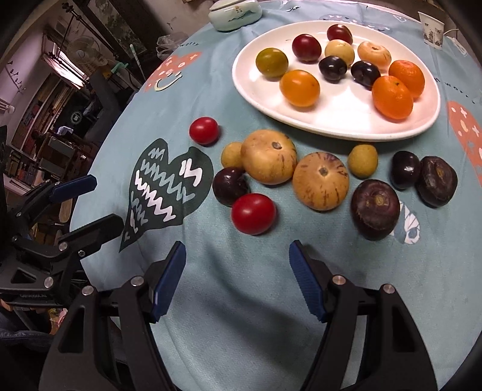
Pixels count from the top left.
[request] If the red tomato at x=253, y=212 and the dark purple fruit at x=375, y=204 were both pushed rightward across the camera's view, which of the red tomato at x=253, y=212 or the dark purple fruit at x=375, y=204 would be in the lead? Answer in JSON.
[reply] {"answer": "the dark purple fruit"}
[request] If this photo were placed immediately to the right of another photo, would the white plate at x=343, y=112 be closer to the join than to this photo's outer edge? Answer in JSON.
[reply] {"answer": "no"}
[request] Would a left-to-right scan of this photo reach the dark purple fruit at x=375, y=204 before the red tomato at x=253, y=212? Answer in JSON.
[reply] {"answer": "no"}
